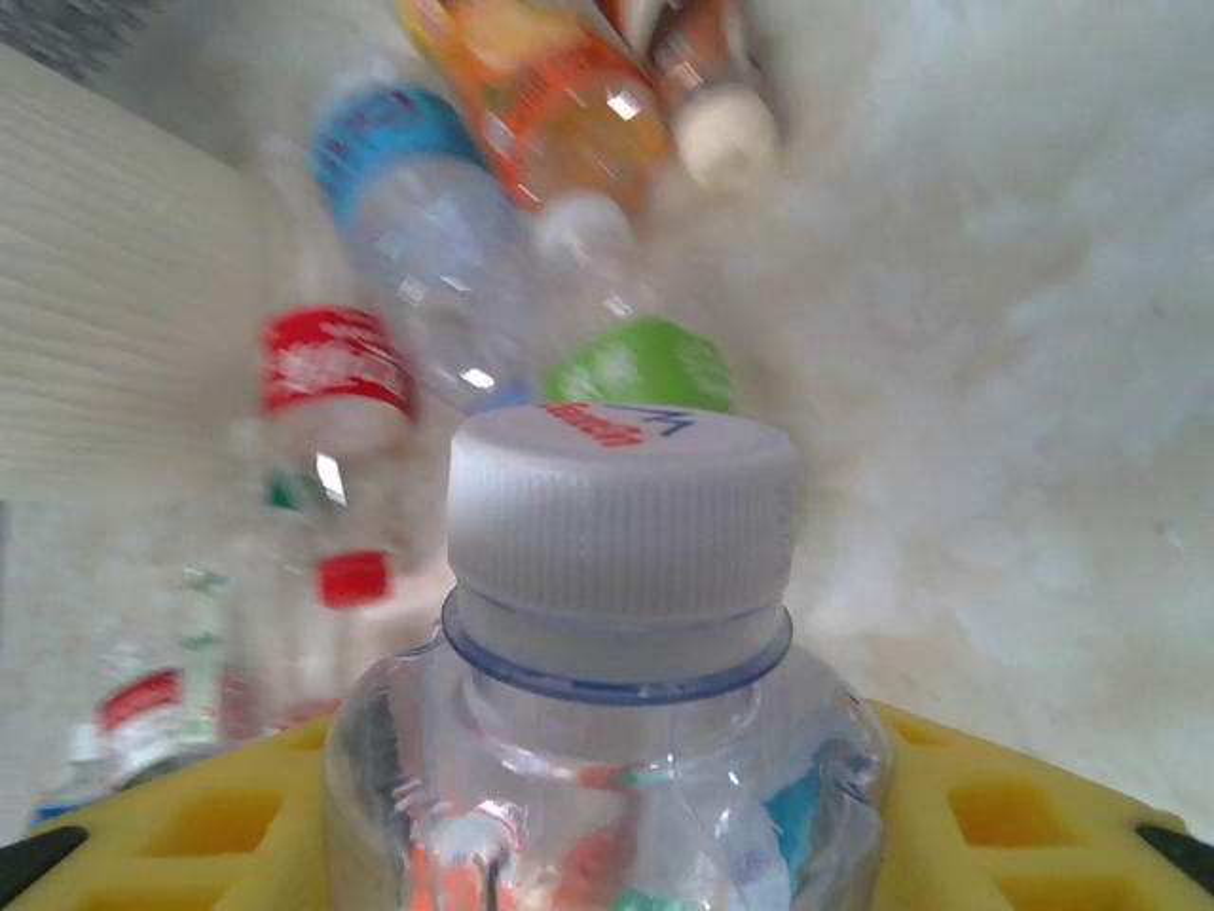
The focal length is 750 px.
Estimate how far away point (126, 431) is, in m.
0.380
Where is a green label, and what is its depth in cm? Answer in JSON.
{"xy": [651, 361], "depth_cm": 21.8}
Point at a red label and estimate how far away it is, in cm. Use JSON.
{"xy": [327, 352], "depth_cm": 31.9}
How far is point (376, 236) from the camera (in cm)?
29.0
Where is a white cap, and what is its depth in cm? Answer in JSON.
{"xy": [621, 532], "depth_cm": 5.8}
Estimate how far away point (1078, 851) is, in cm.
6.0
